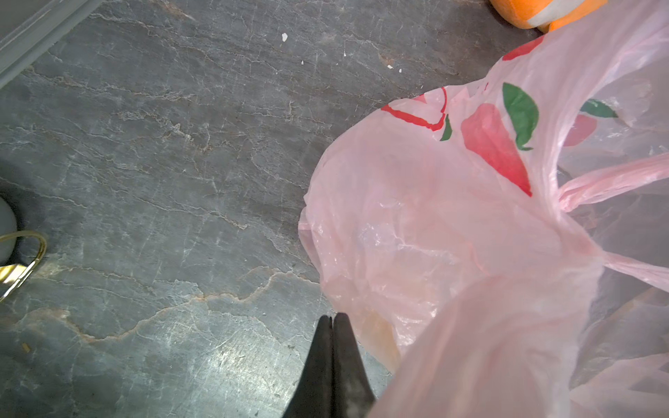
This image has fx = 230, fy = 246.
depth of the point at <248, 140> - 240 mm
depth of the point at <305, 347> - 218 mm
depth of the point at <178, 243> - 210 mm
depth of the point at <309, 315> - 224 mm
